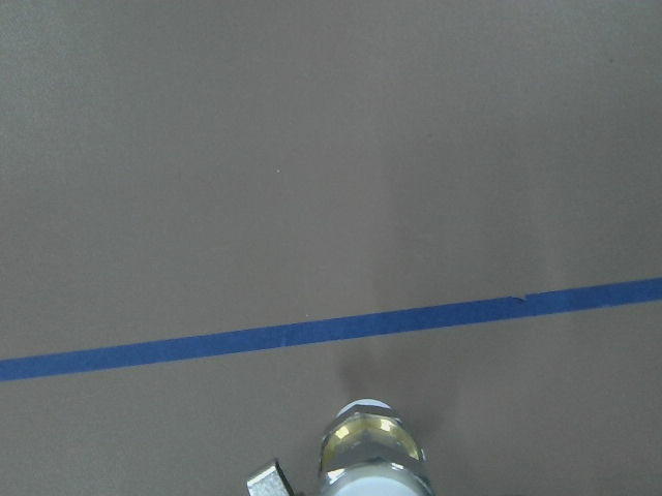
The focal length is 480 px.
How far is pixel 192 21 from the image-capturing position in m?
0.22

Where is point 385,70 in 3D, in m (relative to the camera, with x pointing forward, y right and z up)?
(0.219, 0.025, 0.082)

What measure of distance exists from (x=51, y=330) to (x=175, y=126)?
0.11 metres

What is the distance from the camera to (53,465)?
22.6 cm

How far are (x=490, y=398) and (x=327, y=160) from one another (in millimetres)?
131

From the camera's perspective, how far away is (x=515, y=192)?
217 mm

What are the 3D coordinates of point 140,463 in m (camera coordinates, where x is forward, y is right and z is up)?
(0.224, -0.089, -0.100)

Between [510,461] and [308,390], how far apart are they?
0.10 m

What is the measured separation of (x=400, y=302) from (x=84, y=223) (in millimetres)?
152

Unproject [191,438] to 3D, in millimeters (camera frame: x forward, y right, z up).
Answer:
(223, -65, -88)

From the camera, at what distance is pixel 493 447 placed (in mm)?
218

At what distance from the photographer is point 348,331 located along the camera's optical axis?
0.721 ft

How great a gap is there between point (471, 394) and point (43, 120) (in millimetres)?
236

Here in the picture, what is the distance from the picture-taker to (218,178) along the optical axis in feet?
0.73

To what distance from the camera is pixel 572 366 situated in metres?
0.22

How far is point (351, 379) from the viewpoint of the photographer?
0.22 m

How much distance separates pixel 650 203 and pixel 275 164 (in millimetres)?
170

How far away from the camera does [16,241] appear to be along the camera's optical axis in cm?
22.6
